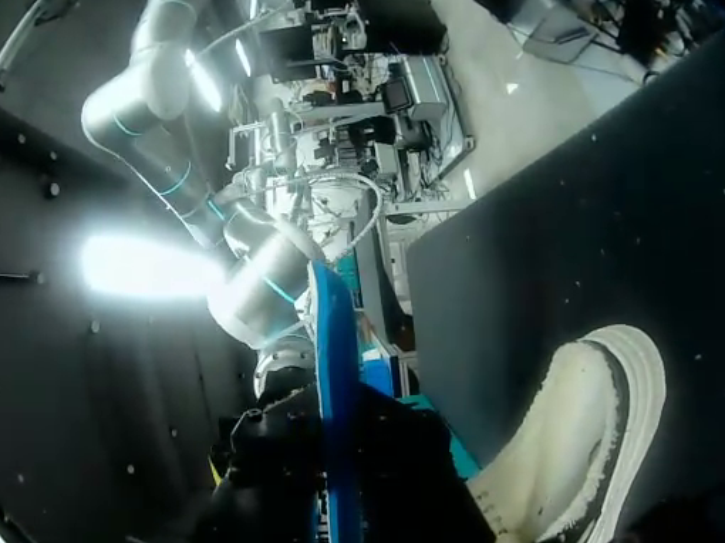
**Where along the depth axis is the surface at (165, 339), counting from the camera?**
234 cm.

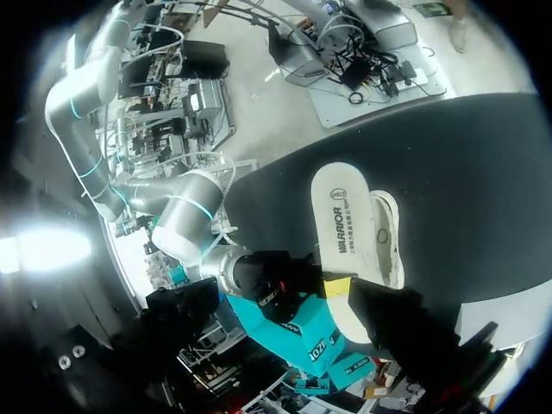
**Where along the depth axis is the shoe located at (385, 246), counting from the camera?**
29 cm.

